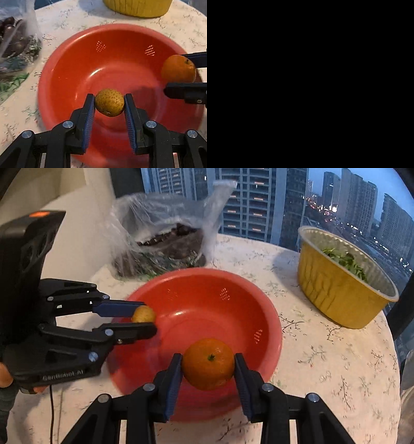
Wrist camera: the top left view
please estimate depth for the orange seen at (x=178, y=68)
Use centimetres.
12.7

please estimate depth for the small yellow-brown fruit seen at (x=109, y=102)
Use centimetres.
11.5

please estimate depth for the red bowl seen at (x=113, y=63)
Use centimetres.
22.1

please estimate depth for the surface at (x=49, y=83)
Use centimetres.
14.8

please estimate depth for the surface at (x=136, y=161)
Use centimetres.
10.4

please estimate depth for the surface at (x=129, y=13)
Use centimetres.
30.0

